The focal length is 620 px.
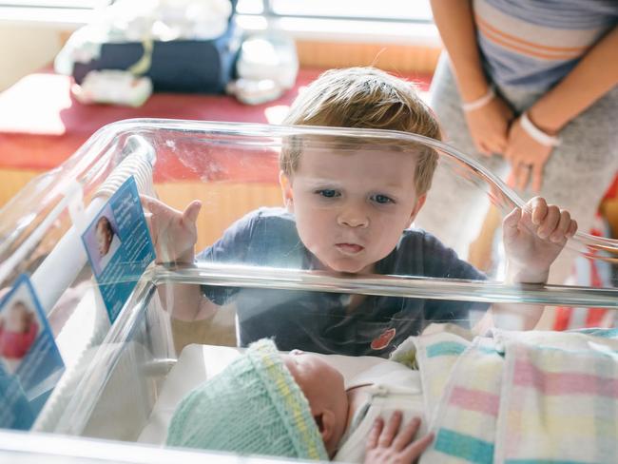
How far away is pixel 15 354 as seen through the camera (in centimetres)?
44

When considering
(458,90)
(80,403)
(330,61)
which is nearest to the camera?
(80,403)

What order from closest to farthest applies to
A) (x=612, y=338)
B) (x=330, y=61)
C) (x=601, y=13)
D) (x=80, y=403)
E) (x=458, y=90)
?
(x=80, y=403) → (x=612, y=338) → (x=601, y=13) → (x=458, y=90) → (x=330, y=61)

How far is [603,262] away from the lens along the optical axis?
65 cm

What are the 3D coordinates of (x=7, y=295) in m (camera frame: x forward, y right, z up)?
(0.45, -0.22, -0.05)

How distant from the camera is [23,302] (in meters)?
0.46

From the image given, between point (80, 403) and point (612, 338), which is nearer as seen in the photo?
point (80, 403)

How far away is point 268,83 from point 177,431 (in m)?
1.39

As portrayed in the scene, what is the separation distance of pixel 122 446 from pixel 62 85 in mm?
1686

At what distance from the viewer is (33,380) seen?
0.46 meters

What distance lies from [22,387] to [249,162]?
0.34m

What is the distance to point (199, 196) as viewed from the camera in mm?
683

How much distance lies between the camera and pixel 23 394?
0.45m

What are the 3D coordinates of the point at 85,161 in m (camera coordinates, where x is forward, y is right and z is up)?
(0.63, -0.23, 0.07)

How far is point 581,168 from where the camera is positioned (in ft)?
2.91

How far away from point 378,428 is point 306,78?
5.10ft

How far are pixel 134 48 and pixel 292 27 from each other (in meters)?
0.59

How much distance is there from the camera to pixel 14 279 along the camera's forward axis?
470 mm

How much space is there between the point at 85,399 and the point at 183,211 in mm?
236

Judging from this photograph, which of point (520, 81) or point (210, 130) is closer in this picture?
point (210, 130)

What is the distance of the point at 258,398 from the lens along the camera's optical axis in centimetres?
50

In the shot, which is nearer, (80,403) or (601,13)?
(80,403)

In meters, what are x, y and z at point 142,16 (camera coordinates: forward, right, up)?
(1.71, -0.46, 0.59)
